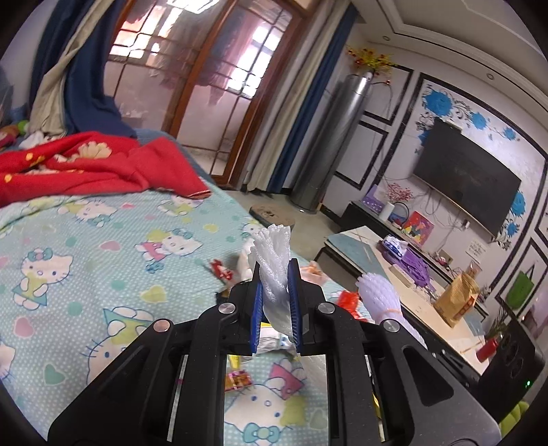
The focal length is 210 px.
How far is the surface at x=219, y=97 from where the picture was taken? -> 166.2 centimeters.
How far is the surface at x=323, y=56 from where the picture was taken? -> 164.6 centimeters.
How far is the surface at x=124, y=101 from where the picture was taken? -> 110.6 centimeters.
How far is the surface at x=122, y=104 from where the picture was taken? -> 111.2 centimeters.
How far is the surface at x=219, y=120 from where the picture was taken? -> 181.9 centimeters.
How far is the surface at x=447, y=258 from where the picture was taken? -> 165.2 centimeters.
